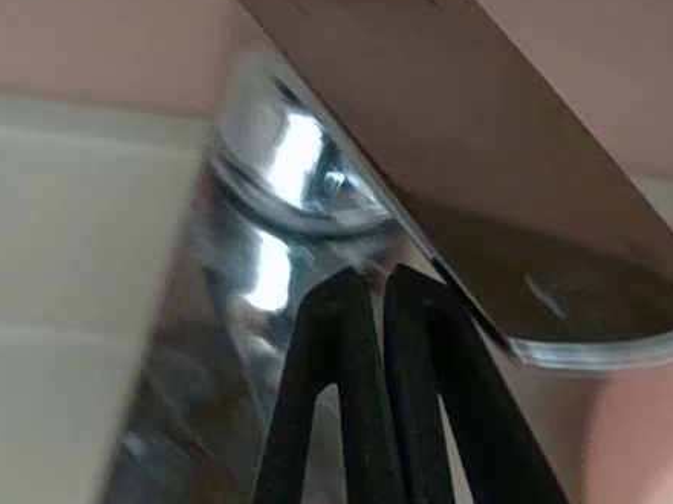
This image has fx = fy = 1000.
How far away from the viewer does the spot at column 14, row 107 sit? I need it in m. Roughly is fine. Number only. 0.27
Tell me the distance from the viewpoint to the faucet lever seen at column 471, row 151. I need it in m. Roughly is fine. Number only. 0.13
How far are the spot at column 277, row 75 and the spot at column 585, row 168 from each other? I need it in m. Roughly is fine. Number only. 0.05
